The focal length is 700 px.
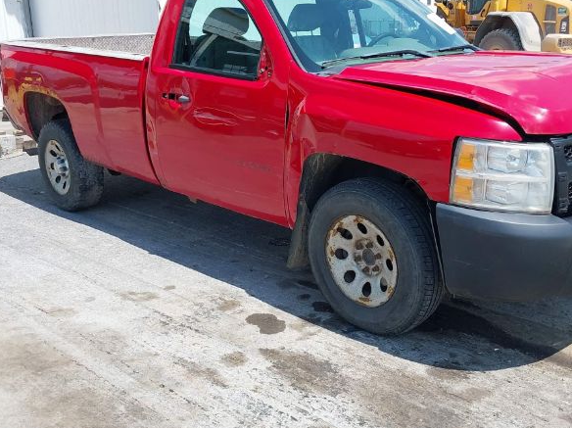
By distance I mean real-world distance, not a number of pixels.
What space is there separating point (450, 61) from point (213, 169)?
1.69m

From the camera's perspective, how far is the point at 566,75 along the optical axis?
359 cm

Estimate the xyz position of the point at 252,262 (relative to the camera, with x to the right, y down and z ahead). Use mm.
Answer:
(-245, 357, 5136)

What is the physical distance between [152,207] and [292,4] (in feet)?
9.45

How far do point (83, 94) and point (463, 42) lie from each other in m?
3.07

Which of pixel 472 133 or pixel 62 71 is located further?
pixel 62 71

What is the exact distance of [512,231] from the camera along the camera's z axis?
318cm

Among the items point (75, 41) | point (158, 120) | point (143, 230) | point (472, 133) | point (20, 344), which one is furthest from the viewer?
point (75, 41)

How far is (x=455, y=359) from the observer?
367 centimetres

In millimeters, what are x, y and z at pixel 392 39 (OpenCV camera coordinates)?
(715, -1175, 4616)

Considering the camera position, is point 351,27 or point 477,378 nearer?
point 477,378

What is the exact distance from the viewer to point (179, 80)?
15.6 feet

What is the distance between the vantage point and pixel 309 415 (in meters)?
3.23

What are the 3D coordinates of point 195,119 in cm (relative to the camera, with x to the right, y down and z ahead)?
(-60, -63, 467)

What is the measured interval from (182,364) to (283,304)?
35.3 inches

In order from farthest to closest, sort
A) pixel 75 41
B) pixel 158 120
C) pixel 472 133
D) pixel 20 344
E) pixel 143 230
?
pixel 75 41 → pixel 143 230 → pixel 158 120 → pixel 20 344 → pixel 472 133

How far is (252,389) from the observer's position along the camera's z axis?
3459 millimetres

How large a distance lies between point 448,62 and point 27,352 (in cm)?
291

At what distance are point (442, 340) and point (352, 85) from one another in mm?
1504

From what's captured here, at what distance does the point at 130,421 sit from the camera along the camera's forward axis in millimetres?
3243

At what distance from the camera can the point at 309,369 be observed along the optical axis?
143 inches

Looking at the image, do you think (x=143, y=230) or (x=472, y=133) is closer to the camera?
(x=472, y=133)

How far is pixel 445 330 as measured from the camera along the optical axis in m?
4.00
